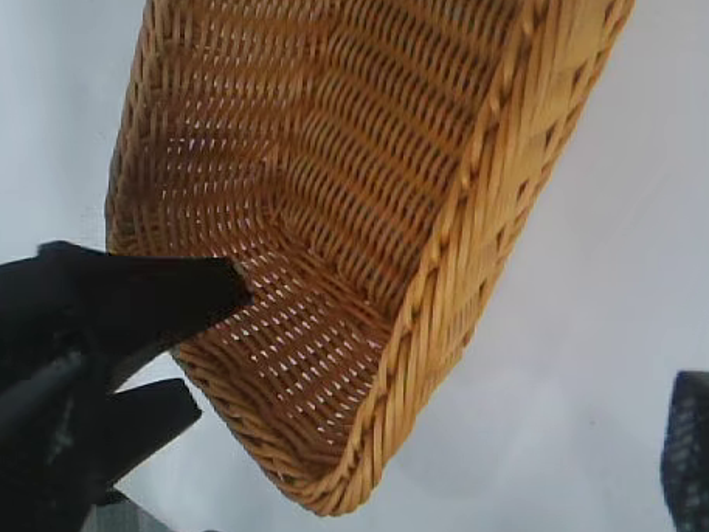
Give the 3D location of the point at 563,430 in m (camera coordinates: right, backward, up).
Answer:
(0.079, -0.304, -0.062)

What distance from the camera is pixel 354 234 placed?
0.36 metres

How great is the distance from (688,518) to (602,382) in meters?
0.18

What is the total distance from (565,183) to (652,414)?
0.09 metres

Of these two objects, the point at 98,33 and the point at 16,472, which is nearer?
the point at 16,472

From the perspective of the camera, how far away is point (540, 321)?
30.6cm

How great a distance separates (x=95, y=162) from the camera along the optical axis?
533mm

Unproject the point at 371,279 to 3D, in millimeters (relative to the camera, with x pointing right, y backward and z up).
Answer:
(8, -360, -6)

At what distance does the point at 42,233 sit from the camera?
0.59m

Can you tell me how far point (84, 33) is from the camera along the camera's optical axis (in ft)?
1.72

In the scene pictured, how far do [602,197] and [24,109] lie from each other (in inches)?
18.27

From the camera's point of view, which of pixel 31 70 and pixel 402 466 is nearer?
pixel 402 466

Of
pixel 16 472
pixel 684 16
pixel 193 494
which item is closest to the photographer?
pixel 16 472

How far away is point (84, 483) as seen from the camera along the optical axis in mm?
120

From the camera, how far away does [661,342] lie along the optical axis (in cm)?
27.3

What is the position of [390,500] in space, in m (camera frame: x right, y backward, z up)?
(0.016, -0.371, -0.106)

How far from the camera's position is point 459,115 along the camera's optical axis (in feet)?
1.04

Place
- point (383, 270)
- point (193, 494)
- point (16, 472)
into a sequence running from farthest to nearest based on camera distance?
point (193, 494) > point (383, 270) > point (16, 472)

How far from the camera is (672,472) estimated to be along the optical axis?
120mm

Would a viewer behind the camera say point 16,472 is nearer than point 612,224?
Yes

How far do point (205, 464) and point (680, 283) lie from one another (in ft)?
1.03

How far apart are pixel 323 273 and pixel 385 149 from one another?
2.71 inches

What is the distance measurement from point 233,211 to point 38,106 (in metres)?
0.27
